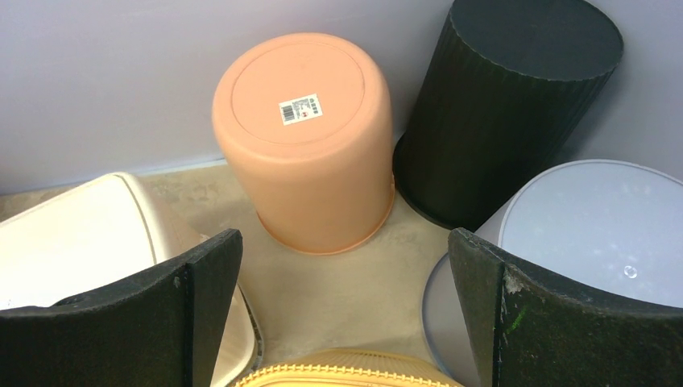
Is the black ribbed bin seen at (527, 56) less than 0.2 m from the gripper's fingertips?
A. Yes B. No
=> B. No
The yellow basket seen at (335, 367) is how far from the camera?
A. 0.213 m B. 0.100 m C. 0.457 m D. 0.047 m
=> A. 0.213 m
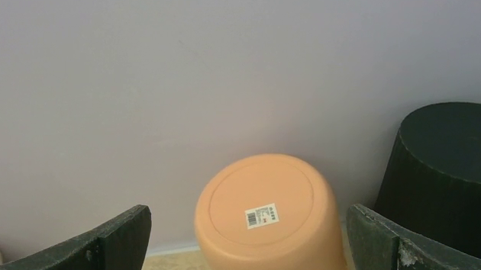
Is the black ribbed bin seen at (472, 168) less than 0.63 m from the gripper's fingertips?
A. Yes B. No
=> A. Yes
